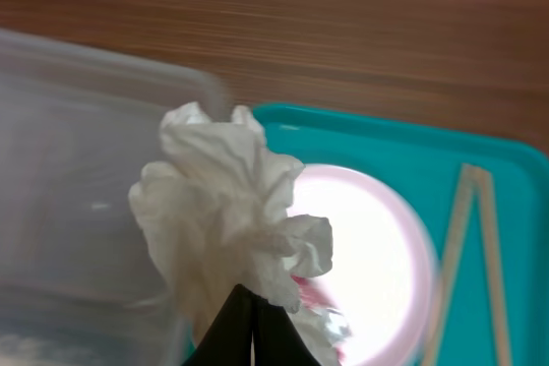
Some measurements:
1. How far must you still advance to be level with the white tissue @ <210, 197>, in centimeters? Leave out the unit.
2.7
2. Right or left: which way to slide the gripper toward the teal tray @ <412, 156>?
right
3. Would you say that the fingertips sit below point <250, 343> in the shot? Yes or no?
no
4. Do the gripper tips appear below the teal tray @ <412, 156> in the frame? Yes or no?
yes
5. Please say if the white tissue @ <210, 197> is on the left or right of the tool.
left
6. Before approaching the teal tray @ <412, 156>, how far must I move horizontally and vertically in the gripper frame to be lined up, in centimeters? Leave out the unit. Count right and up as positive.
14.3, -3.6
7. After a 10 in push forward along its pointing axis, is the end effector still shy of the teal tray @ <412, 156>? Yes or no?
no
